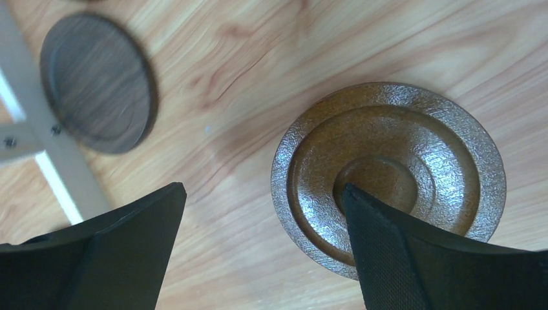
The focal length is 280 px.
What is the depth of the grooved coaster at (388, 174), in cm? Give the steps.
Actual span ≈ 10.7 cm
Opposite edges: (275, 205), (493, 142)
Span in pixels = √((493 - 275)² + (205 - 142)²) = 227 px
Depth = focal length × actual span / span in pixels = 280 × 10.7 / 227 = 13.2 cm
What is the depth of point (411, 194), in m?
0.13
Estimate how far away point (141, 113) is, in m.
0.17
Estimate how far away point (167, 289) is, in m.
0.23
